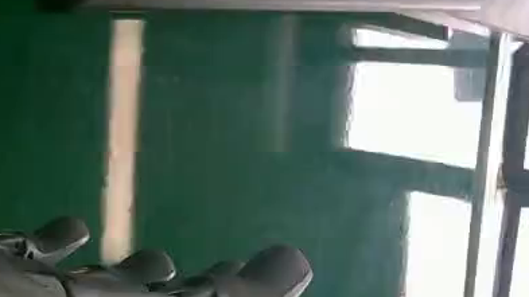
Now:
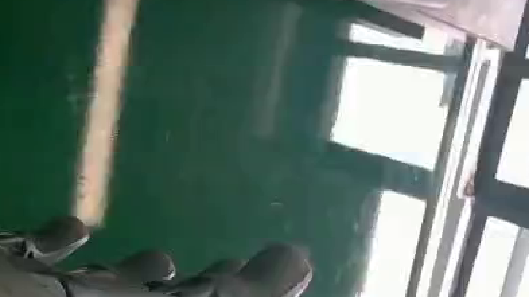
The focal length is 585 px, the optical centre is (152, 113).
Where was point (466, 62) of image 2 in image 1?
[494, 57]
